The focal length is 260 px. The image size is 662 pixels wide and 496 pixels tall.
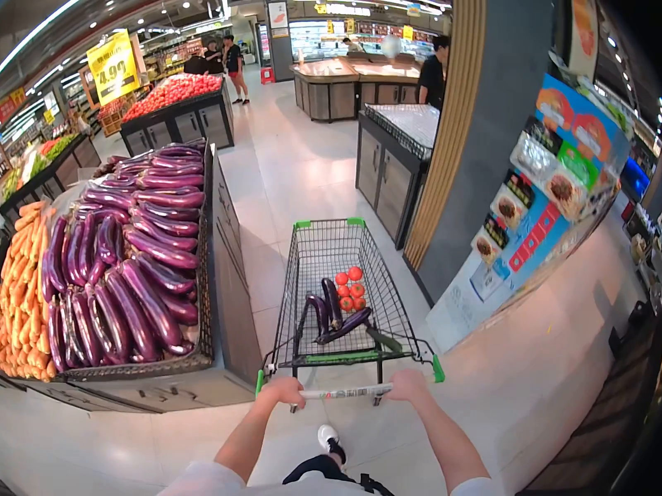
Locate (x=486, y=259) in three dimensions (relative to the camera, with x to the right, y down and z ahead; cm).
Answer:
(69.6, 4.8, 97.6)

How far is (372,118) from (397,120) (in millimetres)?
202

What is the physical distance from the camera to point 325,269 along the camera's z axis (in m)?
1.33

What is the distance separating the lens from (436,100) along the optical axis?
6.274ft

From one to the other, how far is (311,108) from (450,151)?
2.75 metres

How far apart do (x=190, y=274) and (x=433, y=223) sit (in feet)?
4.37

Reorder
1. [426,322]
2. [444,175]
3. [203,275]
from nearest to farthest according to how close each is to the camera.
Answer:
[203,275], [444,175], [426,322]

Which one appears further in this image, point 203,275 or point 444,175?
point 444,175

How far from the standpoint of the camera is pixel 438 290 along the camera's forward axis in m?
1.55

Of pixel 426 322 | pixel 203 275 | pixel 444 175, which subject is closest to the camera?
pixel 203 275

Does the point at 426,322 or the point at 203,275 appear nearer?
the point at 203,275

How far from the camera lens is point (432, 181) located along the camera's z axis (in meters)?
1.37

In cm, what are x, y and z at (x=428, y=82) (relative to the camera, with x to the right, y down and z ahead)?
(97.9, -156.0, 192.3)

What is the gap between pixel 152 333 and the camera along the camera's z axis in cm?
57.5

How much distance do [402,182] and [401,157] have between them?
0.18 metres

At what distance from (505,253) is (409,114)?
1.57 meters

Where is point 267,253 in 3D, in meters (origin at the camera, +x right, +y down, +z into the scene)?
(-0.505, 0.041, 1.989)

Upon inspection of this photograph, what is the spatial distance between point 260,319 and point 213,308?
2.857 feet

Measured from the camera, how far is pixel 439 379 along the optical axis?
600 mm

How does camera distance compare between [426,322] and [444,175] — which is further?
[426,322]

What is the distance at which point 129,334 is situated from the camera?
0.55 meters

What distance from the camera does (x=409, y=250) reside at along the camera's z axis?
5.947ft

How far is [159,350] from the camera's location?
0.59 m
